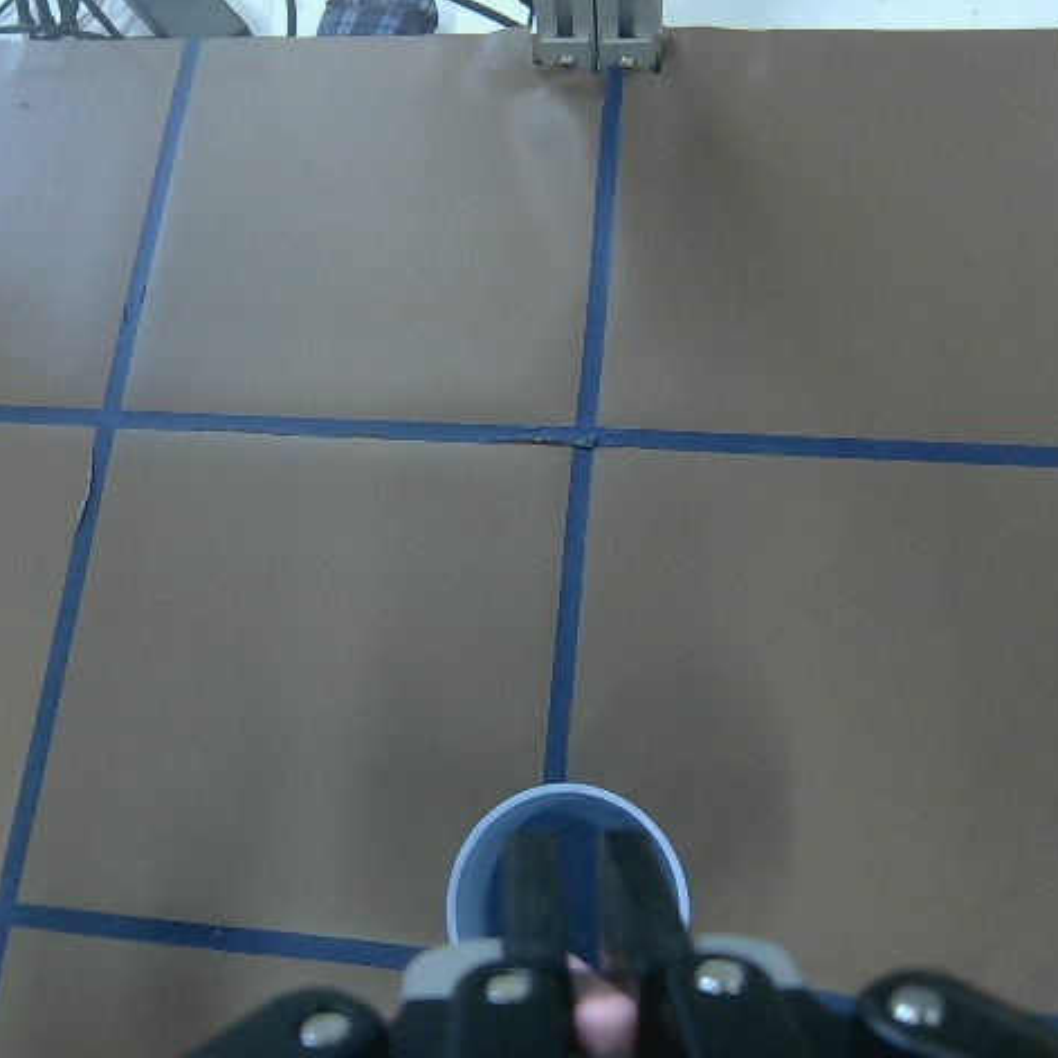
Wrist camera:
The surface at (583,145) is 0.0 cm above the table.
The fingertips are 30.2 cm off the table.
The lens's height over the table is 47.2 cm.
